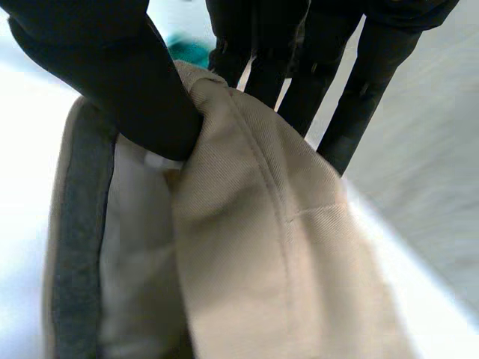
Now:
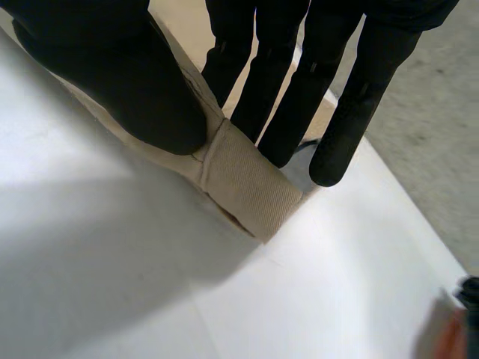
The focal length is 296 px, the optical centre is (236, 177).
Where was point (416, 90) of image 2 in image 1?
[446, 221]
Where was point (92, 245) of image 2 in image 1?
out of view
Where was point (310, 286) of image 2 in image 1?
out of view
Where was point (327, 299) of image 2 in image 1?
out of view
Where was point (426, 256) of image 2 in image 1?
out of view
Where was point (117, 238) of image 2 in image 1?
out of view
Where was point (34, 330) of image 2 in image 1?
out of view
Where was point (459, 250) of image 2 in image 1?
out of view
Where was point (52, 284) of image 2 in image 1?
out of view
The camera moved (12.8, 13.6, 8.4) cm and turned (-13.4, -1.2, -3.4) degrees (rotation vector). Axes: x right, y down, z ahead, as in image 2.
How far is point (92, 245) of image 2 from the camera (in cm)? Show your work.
In image 1: out of view, so can't triangulate
Depth ≈ 13.3 cm
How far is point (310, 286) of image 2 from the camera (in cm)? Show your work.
In image 1: out of view, so can't triangulate
Depth ≈ 21.2 cm
